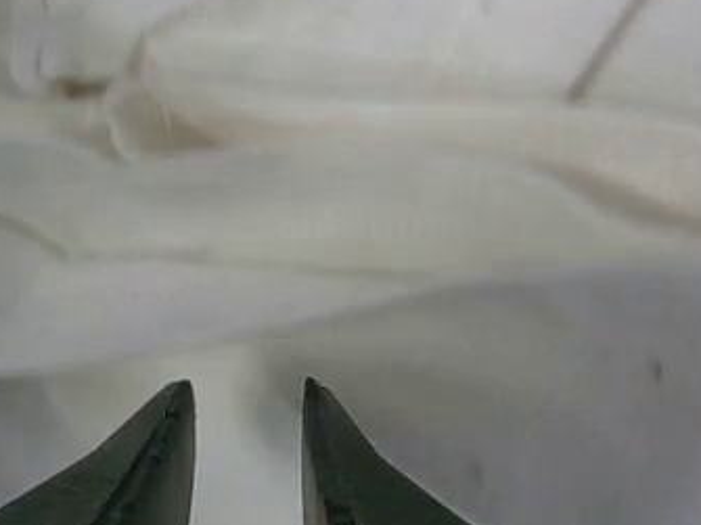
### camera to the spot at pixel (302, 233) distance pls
0.150 m

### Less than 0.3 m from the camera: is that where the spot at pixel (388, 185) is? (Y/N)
Y

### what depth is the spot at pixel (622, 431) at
0.144 m

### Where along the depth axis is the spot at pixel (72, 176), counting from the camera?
0.156 m

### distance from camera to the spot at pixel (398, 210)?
0.142 m

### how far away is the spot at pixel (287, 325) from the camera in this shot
0.155 m

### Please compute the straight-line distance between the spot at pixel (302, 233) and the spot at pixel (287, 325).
0.018 m

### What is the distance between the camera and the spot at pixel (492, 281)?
0.142 m

